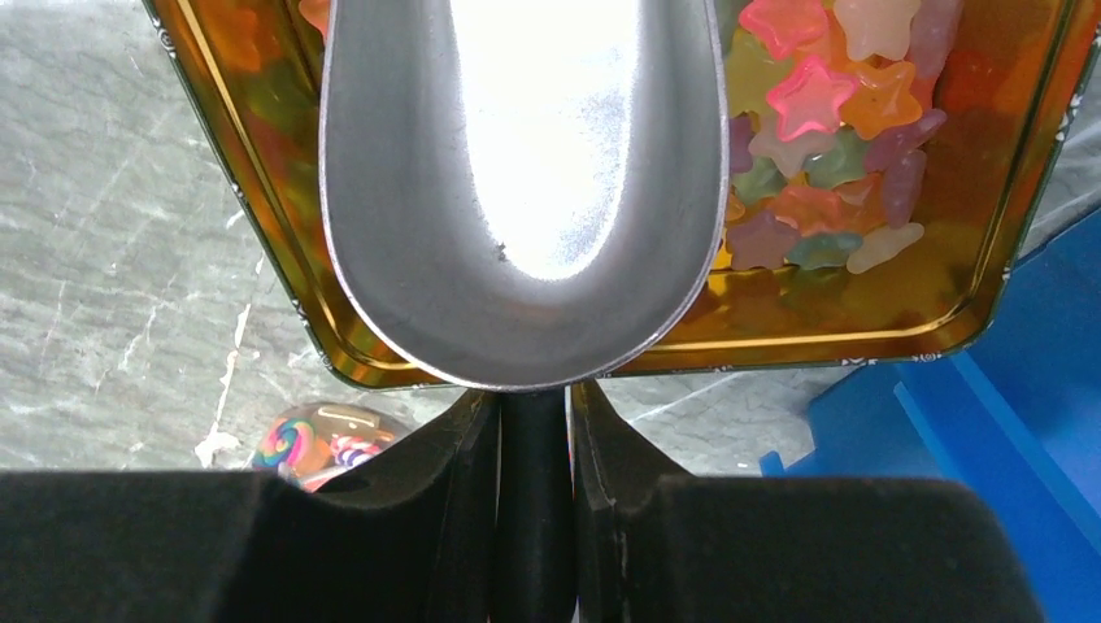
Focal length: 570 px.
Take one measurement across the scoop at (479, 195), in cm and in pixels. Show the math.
Actual span ≈ 8.3 cm
Endpoints: (321, 195), (726, 195)
Span in the image = 726 − 321 = 405 px
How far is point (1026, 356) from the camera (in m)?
0.16
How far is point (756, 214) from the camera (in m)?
0.16
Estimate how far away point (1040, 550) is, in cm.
12.3
